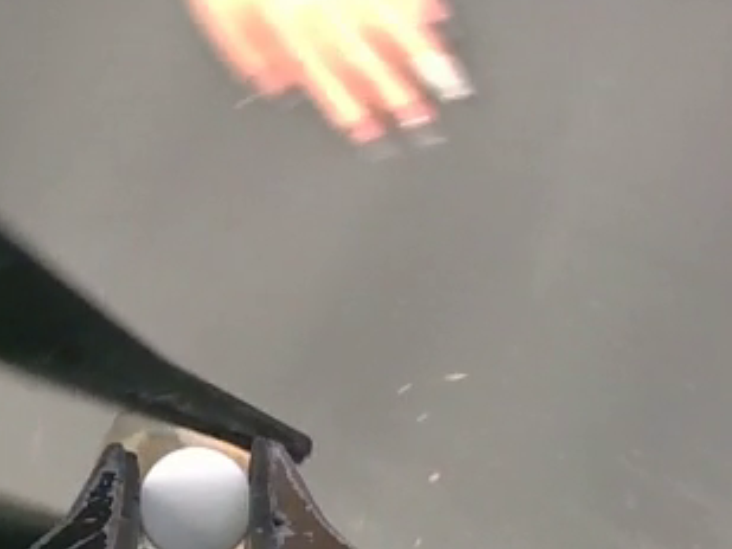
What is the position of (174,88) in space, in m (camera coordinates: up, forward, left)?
(0.099, 0.494, 0.103)

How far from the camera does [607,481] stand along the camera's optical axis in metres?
0.441

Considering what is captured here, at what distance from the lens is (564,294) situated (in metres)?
0.458

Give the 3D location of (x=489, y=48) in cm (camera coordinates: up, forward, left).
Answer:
(11.2, 48.2, -5.9)

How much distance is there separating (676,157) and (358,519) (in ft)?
0.747

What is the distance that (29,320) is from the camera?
0.135 meters

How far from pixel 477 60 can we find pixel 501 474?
0.204 meters

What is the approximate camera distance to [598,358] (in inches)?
17.78

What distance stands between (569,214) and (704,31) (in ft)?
0.351

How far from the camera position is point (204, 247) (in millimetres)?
478

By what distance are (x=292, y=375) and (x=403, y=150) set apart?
0.125 meters

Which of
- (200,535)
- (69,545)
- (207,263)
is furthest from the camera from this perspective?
(207,263)

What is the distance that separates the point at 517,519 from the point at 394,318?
11.1cm

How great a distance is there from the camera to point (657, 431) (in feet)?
1.455

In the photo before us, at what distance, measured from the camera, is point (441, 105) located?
0.479 meters

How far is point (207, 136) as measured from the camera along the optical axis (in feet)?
1.602

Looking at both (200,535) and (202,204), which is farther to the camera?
(202,204)

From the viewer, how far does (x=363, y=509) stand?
0.448m

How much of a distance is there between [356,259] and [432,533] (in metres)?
0.138

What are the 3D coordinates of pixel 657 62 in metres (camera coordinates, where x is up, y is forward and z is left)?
(0.100, 0.474, -0.137)

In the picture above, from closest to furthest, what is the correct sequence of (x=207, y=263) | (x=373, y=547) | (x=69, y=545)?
(x=69, y=545)
(x=373, y=547)
(x=207, y=263)

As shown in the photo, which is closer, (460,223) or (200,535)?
(200,535)

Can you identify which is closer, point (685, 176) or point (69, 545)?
point (69, 545)
